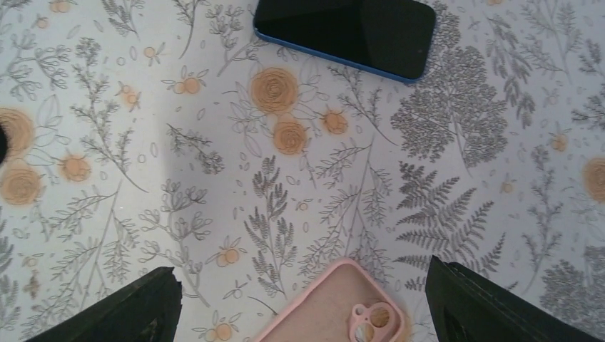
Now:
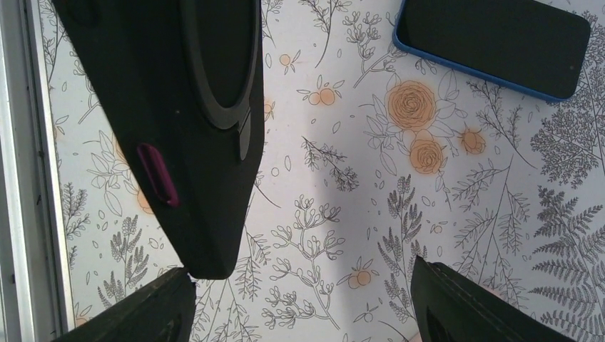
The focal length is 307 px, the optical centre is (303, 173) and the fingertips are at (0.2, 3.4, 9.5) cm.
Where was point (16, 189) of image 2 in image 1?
out of view
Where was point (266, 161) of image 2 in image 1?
[133, 148]
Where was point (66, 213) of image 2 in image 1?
out of view
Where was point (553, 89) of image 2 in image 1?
[405, 71]
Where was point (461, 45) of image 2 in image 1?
[318, 33]
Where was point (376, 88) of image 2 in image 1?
[239, 76]
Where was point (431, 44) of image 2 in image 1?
[289, 33]
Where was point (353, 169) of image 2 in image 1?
[218, 152]
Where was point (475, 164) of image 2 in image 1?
[338, 143]
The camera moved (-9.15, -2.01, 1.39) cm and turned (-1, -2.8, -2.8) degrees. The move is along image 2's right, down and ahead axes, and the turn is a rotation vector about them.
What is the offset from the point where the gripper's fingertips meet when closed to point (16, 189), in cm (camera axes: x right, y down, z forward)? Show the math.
Match in image 1: out of view, so can't triangulate
Depth ~ 21.3 cm
Right of the camera ~ -20.2 cm
Down from the camera ~ 1.1 cm
From the fingertips = (right, down, depth) - fingertips = (-20.2, 1.1, 21.3) - (0.2, 3.4, 9.5) = (-20.4, -2.3, 11.8) cm
Is that point where the fingertips would close? no
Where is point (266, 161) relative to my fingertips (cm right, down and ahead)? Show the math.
Match in image 1: (133, 148)
Lens distortion: small
With the camera's turn undone = (133, 148) rotated by (1, 2.8, 2.8) degrees = (153, 136)
Disparity in x = 153 - 266 = -113 px
Pixels from centre = 153 - 303 = -150 px
Depth = (focal length * move right - pixels from centre * move ahead) / disparity = (307 * (-9.15) - (-150) * 1.39) / (-113) = (-2809.05 - (-208.5)) / (-113) = -2600.55 / (-113) = 23.0 cm
Right of the camera = (x - centre x) * depth / focal length = (266 - 303) * 23.0 / 307 = -2.8 cm
Down from the camera = (y - centre y) * depth / focal length = (161 - 173) * 23.0 / 307 = -0.9 cm
From the fingertips = (right, down, depth) - fingertips = (-2.8, -0.9, 23.0) - (0.2, 3.4, 9.5) = (-3.0, -4.3, 13.5) cm
Is that point where the fingertips would close? no
